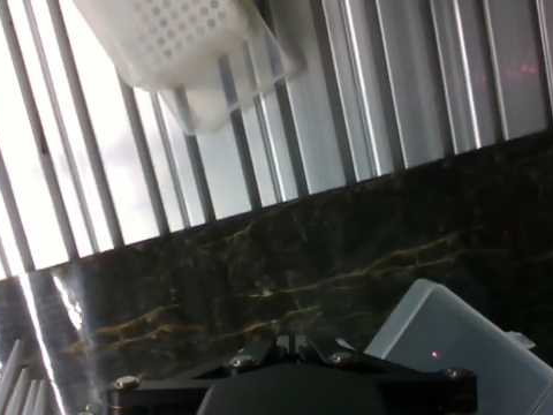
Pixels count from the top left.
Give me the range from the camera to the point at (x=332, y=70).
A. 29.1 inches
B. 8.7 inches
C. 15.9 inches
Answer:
C
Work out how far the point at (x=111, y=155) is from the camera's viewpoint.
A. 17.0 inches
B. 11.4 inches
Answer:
A
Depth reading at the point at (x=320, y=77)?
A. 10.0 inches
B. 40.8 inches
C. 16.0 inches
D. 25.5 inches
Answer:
C
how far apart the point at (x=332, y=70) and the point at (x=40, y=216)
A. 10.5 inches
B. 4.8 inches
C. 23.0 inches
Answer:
A
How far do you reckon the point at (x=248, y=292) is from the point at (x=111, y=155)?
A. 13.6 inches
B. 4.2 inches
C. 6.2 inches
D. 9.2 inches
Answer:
C
